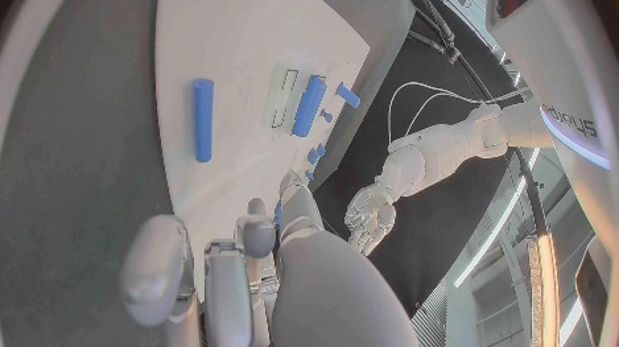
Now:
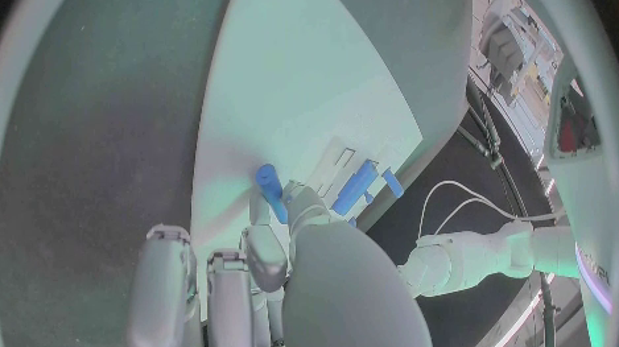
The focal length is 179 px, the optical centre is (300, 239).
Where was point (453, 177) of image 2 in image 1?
[412, 78]
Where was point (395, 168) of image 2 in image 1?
[349, 83]
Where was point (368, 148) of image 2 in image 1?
[311, 65]
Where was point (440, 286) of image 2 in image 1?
[418, 183]
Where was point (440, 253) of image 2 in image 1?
[412, 152]
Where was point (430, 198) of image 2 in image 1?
[394, 103]
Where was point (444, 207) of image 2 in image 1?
[409, 111]
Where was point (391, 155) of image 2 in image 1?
[340, 70]
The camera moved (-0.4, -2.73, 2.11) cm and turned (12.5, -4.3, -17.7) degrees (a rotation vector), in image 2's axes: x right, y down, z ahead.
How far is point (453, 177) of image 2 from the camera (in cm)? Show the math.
Match in image 1: (412, 78)
Lens distortion: too large to triangulate
Depth ≈ 56.3 cm
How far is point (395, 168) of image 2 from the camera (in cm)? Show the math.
Match in image 1: (349, 83)
Lens distortion: too large to triangulate
Depth ≈ 31.5 cm
